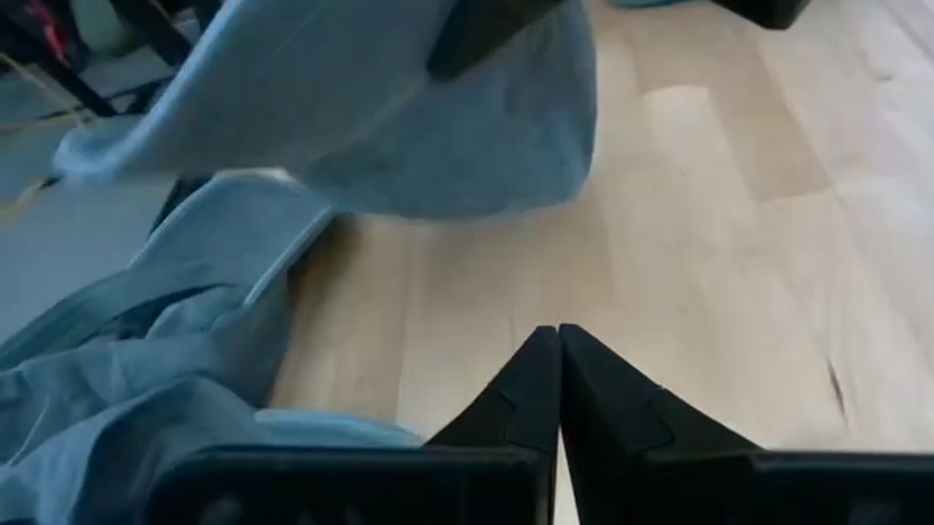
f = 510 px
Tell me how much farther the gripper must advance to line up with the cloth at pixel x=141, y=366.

15.6 centimeters.

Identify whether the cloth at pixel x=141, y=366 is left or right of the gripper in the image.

Left.

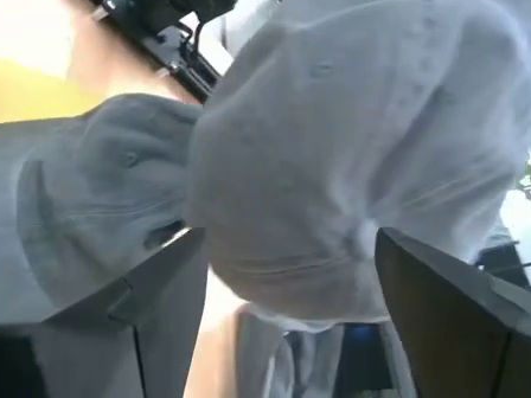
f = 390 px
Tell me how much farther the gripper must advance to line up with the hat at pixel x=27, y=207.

10.5 centimeters.

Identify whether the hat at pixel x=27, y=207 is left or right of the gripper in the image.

Left.

